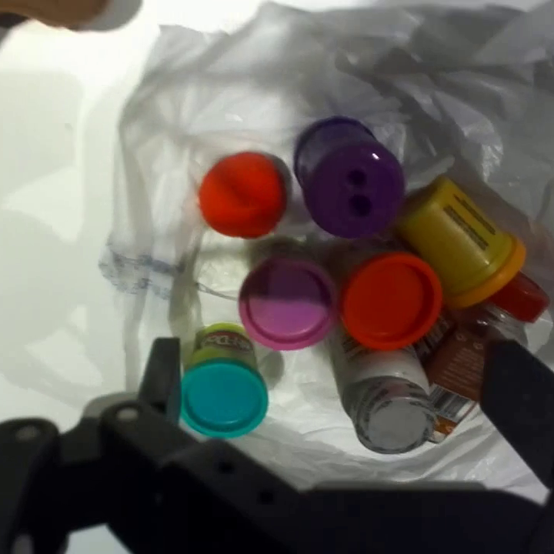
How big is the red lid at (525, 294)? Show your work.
Physical span ≈ 2.1 cm
Edge pixels: (509, 313), (536, 284)
Span in pixels = √((536 - 509)² + (313 - 284)²) = 40 px
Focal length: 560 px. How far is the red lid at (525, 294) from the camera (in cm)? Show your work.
Distance = focal length · physical span / span in pixels = 560 · 2.1 / 40 = 29.4 cm
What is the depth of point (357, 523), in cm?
8.2
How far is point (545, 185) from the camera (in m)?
0.28
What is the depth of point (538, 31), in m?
0.28
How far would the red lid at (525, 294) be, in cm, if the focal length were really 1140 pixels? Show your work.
Distance = focal length · physical span / span in pixels = 1140 · 2.1 / 40 = 59.9 cm
